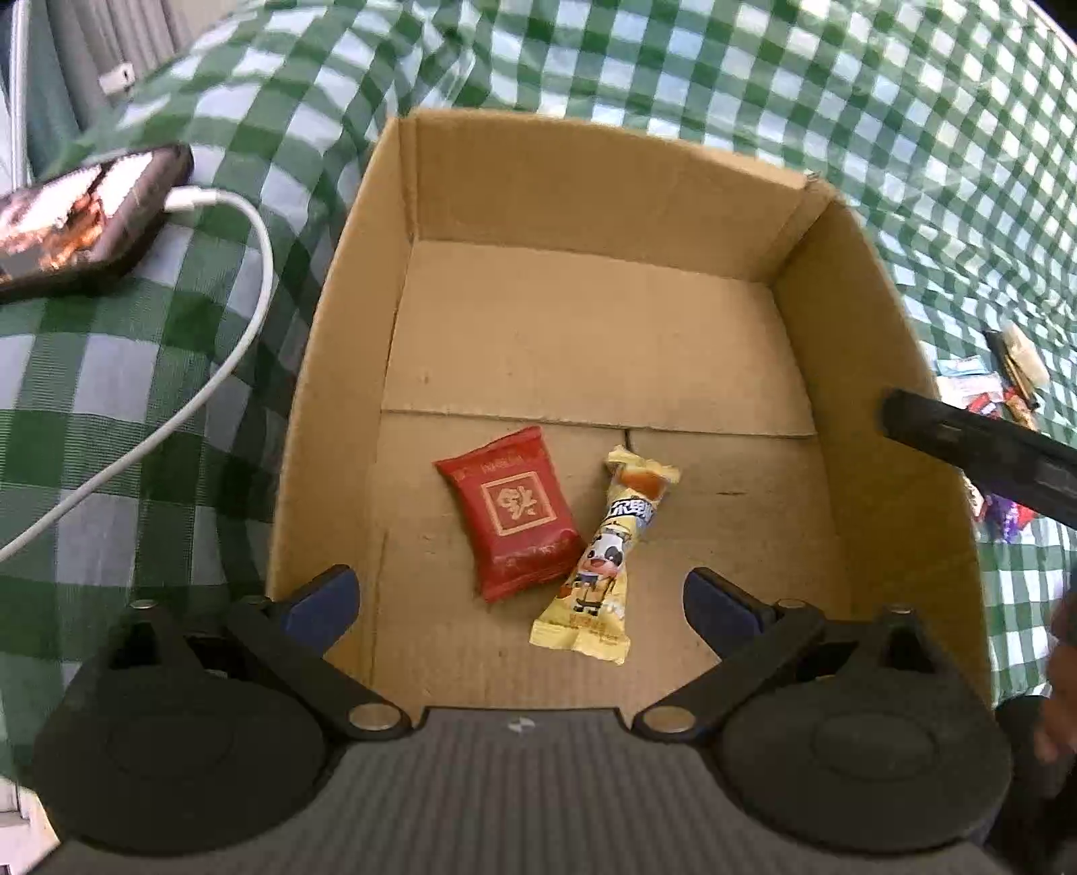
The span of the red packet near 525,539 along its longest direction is 7.1 cm.
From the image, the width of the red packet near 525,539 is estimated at 4.7 cm.
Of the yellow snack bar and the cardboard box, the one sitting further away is the cardboard box.
